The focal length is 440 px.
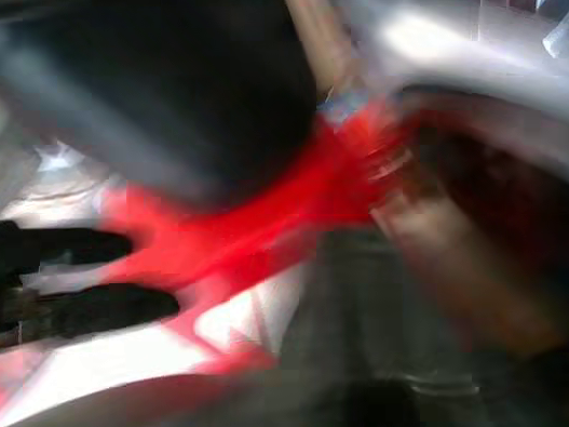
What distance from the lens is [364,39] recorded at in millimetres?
337

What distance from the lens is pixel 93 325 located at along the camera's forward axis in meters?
0.307

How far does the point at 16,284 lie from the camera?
0.265 meters

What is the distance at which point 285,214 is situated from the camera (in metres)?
0.413

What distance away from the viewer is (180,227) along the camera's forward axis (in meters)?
0.480

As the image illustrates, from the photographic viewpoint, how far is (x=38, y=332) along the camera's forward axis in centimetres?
27.3

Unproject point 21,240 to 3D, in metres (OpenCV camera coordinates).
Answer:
(-0.159, 0.016, 0.268)

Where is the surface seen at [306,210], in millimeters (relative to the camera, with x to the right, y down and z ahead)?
(21, -3, 410)

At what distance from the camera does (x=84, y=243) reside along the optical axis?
0.285 metres

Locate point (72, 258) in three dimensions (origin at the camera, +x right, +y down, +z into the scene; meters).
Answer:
(-0.135, 0.029, 0.284)

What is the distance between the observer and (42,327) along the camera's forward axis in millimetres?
276

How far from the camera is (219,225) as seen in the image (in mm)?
445
